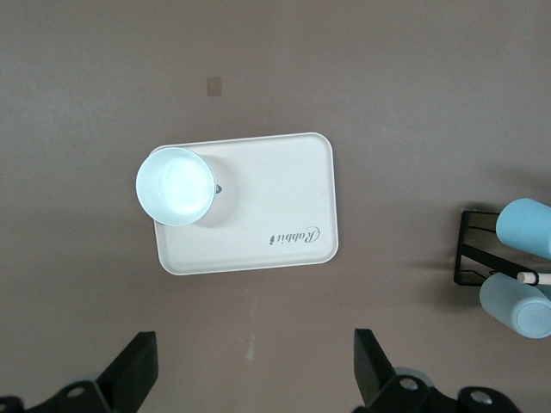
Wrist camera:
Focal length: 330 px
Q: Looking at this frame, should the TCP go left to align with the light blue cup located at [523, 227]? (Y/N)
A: N
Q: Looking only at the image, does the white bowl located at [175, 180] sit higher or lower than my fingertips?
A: higher
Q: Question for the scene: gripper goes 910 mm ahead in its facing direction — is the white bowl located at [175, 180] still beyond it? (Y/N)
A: N
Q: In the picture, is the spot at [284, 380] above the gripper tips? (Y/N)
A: N
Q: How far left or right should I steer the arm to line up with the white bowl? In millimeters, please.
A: left by 157
